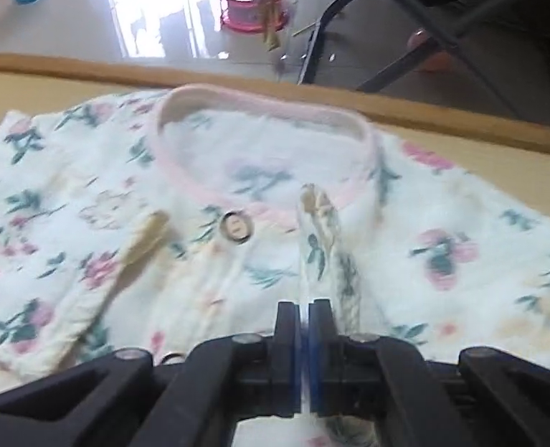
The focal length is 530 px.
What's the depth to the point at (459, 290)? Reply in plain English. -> The distance between the lens and the point at (459, 290) is 22.0 centimeters.
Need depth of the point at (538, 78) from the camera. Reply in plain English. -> The camera's distance to the point at (538, 78) comes out to 104.3 centimeters.
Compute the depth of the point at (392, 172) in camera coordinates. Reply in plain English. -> The point at (392, 172) appears at a camera distance of 26.7 centimeters.
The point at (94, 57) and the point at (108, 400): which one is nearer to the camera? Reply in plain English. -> Looking at the point at (94, 57) and the point at (108, 400), what sits nearer the lens is the point at (108, 400).
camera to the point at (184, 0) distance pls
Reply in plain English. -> The distance from the camera to the point at (184, 0) is 138.1 centimeters.
